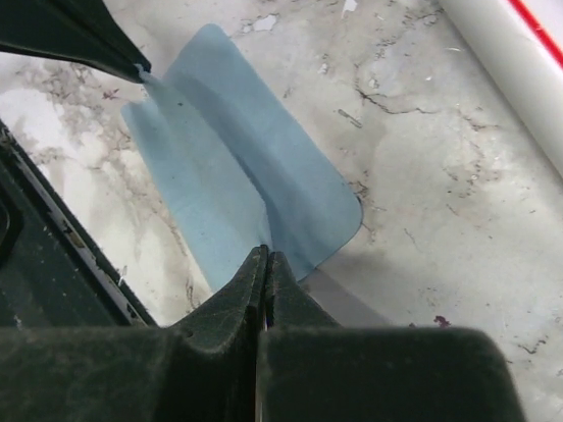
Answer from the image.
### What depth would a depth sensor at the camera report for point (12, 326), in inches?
10.7 inches.

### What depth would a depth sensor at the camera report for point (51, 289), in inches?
10.2 inches.

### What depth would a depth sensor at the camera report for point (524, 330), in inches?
4.8 inches.

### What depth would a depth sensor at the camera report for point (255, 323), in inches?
3.3 inches.

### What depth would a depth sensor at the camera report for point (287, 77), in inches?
6.9 inches.

